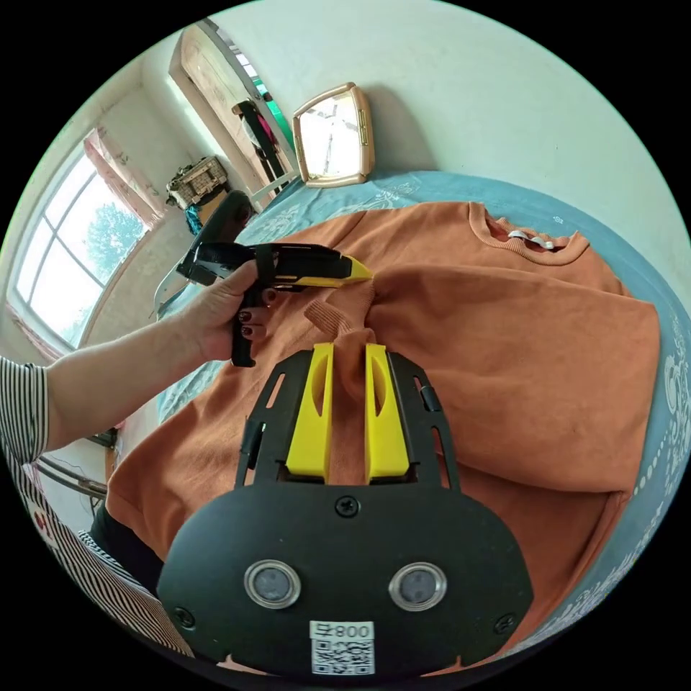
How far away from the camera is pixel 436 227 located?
0.262 metres

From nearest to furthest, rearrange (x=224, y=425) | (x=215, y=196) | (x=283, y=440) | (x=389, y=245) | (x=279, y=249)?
(x=283, y=440) → (x=279, y=249) → (x=224, y=425) → (x=389, y=245) → (x=215, y=196)

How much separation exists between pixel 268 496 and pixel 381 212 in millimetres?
408

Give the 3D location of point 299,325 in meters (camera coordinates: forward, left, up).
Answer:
(0.266, 0.065, 0.033)

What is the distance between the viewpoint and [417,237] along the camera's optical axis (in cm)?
26.6

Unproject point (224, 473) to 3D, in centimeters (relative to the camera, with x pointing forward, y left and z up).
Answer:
(18.5, 14.5, -14.6)

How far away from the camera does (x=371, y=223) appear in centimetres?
30.9

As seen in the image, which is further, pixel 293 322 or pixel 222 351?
pixel 293 322

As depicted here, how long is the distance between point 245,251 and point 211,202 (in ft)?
7.159

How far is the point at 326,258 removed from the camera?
0.167 metres

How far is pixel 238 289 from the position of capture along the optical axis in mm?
151

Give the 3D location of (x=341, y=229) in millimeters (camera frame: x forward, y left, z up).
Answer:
(314, 9, 209)

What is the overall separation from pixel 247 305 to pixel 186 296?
64.0 centimetres

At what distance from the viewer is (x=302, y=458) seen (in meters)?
0.061

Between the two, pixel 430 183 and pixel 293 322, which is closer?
pixel 293 322

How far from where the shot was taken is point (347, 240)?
12.15 inches

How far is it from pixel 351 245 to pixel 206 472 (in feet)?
1.289

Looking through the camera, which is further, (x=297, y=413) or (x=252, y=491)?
(x=297, y=413)

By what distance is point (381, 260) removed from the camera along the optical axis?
0.271m

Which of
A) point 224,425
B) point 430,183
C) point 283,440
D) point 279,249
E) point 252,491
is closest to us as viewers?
point 252,491

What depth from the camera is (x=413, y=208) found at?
0.916 ft

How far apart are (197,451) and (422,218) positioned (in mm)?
482

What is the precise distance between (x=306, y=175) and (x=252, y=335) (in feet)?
2.631
